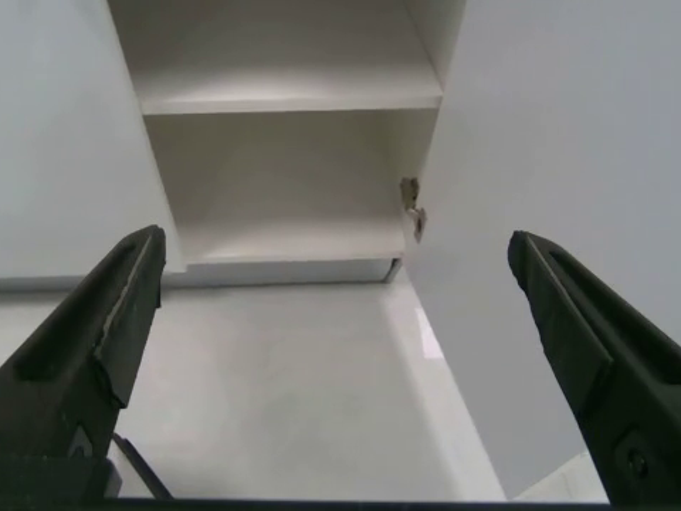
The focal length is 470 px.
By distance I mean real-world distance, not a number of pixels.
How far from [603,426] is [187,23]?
0.692 m

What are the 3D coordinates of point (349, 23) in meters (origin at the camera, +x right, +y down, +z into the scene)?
(0.012, -0.335, 0.667)

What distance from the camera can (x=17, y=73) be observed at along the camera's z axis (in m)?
0.455

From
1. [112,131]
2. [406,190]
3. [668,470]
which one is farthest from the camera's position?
[406,190]

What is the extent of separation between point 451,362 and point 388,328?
0.164m

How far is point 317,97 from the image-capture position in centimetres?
54.5

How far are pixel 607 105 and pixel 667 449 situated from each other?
1.026 feet

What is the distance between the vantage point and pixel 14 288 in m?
0.765

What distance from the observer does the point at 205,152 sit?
2.809ft

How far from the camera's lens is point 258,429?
2.181ft

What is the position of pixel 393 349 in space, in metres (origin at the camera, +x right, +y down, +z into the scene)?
(0.084, 0.153, 0.758)

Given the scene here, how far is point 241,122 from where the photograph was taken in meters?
0.911

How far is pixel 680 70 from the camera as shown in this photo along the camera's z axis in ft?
0.900

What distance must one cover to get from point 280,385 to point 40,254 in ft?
1.357

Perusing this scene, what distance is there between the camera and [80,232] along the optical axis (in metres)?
0.633

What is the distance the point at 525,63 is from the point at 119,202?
504 mm

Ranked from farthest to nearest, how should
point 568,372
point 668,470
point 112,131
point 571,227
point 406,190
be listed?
point 406,190 > point 112,131 > point 571,227 > point 568,372 > point 668,470

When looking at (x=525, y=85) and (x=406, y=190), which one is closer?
(x=525, y=85)

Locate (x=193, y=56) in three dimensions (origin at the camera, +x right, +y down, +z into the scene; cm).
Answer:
(-19.0, -25.7, 58.0)

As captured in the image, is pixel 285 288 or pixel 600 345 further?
pixel 285 288

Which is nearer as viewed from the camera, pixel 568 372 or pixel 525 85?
pixel 568 372

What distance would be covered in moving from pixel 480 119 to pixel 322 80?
0.659 feet

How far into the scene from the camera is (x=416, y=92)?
56.1 centimetres
